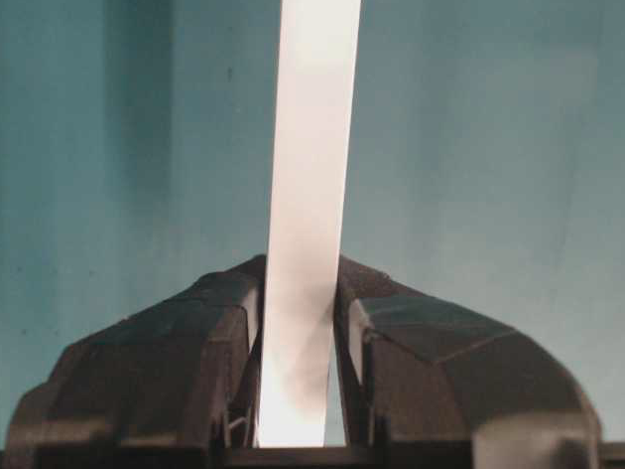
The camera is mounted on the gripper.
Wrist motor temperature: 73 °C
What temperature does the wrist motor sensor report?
The wrist motor sensor reports 73 °C.
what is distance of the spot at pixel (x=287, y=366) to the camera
~13.8 centimeters.
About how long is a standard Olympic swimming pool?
50 metres
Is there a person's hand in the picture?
No, there is no hand in view.
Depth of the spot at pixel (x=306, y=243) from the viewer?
~13.1 centimeters.
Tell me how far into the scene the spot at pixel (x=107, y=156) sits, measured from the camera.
~32.9 centimeters.
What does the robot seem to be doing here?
Gripping or lining up with a pale strip
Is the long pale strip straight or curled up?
Straight
